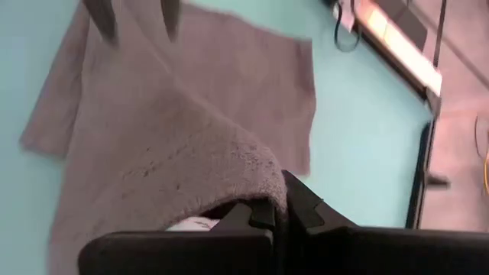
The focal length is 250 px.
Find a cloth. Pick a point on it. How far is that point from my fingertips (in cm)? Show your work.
Where the fingertips would meet: pixel (271, 181), depth: about 10.9 cm
Cloth: pixel (202, 94), depth: about 33.2 cm
Forward = object depth - fingertip depth = 33.2 - 10.9 = 22.3 cm
Right of the fingertips: about -7.1 cm
Down from the fingertips: about -7.8 cm
Distance = sqrt(forward^2 + right^2 + down^2) = sqrt(22.3^2 + (-7.1)^2 + (-7.8)^2) = 24.7 cm
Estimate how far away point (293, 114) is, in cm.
39.9
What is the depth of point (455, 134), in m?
2.40
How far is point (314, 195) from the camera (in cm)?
8.0
